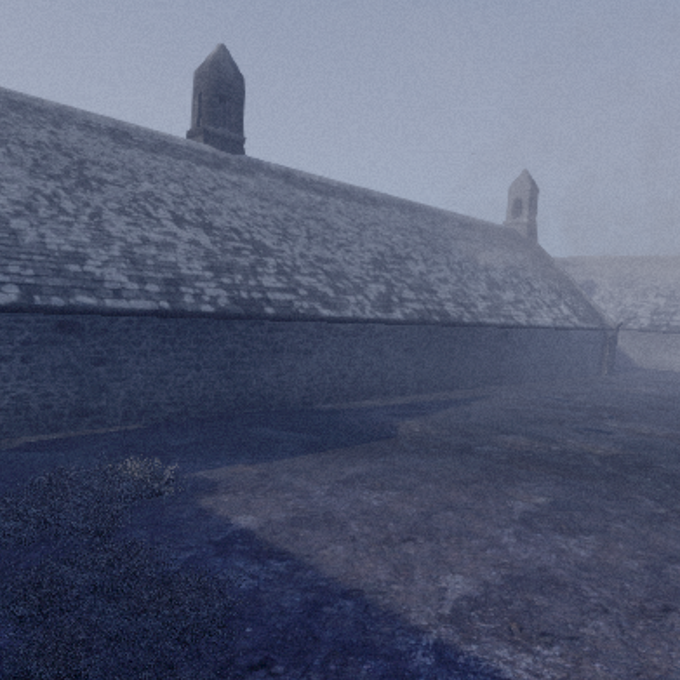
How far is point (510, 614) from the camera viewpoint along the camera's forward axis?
19.8 feet

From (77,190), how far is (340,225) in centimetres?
1058

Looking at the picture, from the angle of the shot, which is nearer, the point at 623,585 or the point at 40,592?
the point at 40,592

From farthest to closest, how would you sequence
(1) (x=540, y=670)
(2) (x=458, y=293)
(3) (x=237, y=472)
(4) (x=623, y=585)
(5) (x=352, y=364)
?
(2) (x=458, y=293)
(5) (x=352, y=364)
(3) (x=237, y=472)
(4) (x=623, y=585)
(1) (x=540, y=670)

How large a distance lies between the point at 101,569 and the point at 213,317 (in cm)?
965

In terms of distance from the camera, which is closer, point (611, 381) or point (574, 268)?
point (611, 381)

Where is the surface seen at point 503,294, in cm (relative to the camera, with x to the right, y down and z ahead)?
(831, -227, 2763)

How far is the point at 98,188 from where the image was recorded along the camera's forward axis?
1654 centimetres

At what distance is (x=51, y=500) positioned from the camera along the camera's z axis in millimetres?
8164

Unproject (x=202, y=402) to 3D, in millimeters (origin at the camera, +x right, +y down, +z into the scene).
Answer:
(-3709, 1720, 15488)

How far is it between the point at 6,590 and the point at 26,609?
76cm

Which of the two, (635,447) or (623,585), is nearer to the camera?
(623,585)

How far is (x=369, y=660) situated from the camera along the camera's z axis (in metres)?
5.21

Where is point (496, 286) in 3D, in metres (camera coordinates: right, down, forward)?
(8.04, -2.74, 27.93)

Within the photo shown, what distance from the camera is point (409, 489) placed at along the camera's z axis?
33.4ft

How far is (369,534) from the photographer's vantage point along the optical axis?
8081 millimetres

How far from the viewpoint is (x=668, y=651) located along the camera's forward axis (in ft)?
17.8

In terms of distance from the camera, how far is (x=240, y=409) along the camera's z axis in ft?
53.6

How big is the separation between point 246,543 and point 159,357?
8.01 m

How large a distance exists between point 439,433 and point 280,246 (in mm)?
8936

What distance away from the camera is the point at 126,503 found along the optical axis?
8.19 m

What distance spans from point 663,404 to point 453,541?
18742 mm

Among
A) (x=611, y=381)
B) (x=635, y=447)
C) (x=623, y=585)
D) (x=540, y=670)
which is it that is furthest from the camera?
(x=611, y=381)
